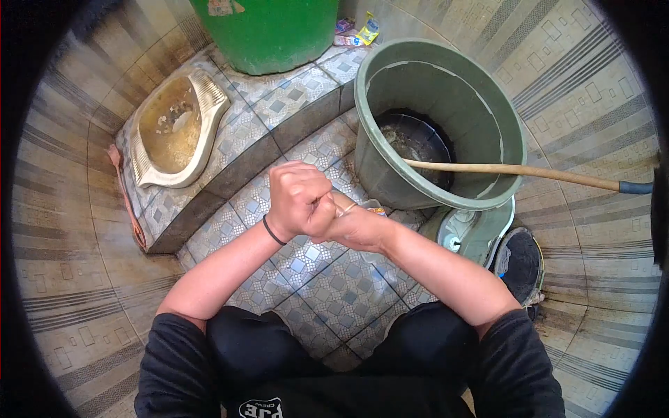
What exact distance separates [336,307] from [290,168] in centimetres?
54.9

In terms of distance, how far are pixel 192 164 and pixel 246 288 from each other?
435mm

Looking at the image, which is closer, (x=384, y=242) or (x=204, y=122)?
(x=384, y=242)

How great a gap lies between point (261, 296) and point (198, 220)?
1.112 feet

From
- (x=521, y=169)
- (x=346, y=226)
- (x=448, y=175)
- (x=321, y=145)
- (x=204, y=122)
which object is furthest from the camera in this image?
(x=321, y=145)

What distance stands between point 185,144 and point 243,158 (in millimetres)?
267

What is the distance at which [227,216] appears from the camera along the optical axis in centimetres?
67.3

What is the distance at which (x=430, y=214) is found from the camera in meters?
0.710

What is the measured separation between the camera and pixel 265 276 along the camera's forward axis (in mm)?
661

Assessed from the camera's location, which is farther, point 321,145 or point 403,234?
point 321,145

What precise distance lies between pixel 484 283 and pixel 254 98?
708 millimetres

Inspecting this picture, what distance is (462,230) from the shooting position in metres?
0.687

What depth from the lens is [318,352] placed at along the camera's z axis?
636 millimetres

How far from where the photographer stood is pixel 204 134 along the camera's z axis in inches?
18.66

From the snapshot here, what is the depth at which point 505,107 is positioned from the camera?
0.364 meters

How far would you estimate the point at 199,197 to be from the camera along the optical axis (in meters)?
0.530

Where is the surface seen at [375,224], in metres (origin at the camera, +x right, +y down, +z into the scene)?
(0.048, 0.013, 0.293)

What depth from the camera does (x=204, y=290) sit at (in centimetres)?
23.7

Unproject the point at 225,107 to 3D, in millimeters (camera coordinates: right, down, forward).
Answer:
(-338, -319, 505)

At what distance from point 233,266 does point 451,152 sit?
2.321 feet

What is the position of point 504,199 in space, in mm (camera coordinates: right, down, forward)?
(310, -31, 317)

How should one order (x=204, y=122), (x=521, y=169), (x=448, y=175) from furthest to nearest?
(x=448, y=175)
(x=204, y=122)
(x=521, y=169)

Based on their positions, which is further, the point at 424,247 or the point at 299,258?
the point at 299,258
